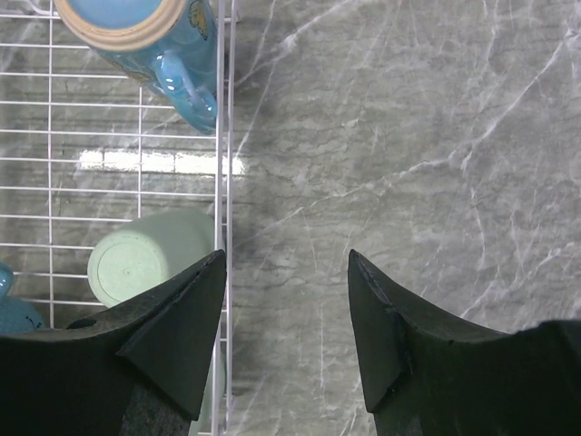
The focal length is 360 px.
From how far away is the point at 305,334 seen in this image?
36.9 centimetres

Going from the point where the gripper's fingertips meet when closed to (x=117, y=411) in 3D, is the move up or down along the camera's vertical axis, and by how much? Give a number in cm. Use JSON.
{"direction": "down", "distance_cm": 1.9}

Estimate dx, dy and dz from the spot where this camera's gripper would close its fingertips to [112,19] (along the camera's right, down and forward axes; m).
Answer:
(-0.102, -0.132, 0.056)

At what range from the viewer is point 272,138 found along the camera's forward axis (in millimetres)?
365

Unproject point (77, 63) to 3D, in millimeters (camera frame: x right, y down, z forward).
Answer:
(-229, -159, 368)

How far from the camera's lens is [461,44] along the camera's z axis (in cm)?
36.0

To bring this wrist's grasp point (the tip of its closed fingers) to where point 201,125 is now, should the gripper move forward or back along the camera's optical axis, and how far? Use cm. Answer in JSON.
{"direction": "forward", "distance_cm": 10.9}

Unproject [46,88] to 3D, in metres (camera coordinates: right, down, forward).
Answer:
(-0.262, -0.133, 0.369)

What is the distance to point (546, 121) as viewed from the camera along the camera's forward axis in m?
0.36

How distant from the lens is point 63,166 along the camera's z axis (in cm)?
37.1

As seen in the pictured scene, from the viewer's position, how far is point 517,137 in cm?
36.1

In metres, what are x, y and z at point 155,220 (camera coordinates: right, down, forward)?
(-0.099, 0.003, 0.248)

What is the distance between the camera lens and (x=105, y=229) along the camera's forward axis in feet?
1.22

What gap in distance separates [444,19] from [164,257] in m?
0.35

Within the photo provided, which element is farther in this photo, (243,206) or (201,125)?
(243,206)

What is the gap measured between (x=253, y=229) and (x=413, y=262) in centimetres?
16.8

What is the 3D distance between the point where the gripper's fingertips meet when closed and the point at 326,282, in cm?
22.7

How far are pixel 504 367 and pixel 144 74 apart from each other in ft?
0.86

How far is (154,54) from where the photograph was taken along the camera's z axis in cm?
22.1

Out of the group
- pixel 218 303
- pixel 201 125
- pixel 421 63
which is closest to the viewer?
pixel 218 303

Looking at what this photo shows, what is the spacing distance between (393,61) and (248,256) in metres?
0.25

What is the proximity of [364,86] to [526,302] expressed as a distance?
0.913 feet

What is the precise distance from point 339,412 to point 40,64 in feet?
1.57

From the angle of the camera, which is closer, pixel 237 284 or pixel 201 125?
pixel 201 125

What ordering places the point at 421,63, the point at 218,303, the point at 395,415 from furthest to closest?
the point at 421,63 → the point at 218,303 → the point at 395,415

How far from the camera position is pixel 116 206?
0.37 metres

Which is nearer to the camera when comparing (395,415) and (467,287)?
(395,415)
